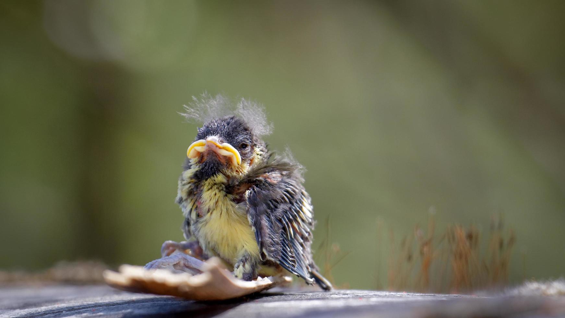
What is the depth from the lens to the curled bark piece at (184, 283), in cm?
226.0
